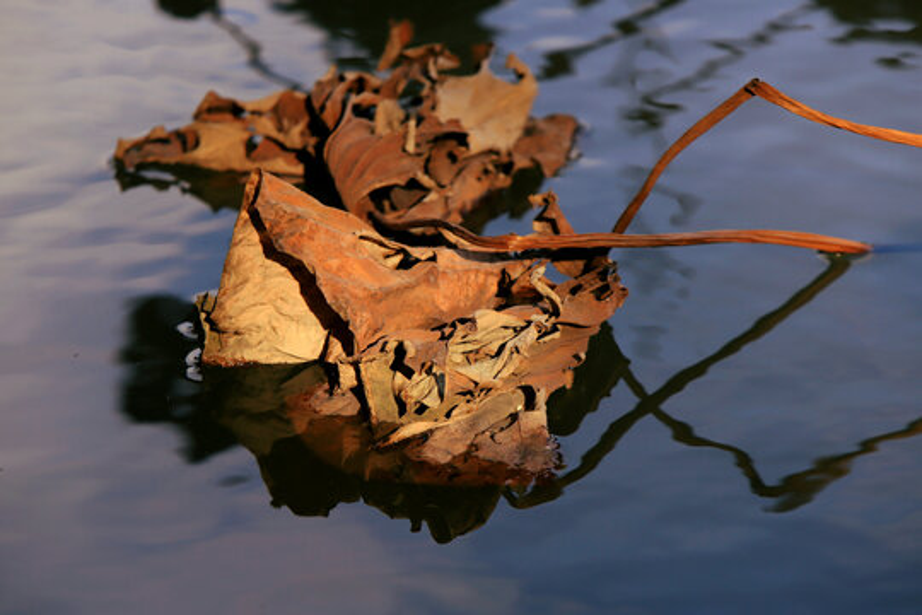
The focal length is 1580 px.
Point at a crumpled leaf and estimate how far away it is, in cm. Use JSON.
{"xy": [374, 135], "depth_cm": 79.2}
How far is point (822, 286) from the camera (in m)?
0.730
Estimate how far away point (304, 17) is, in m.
1.006
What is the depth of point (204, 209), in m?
0.807
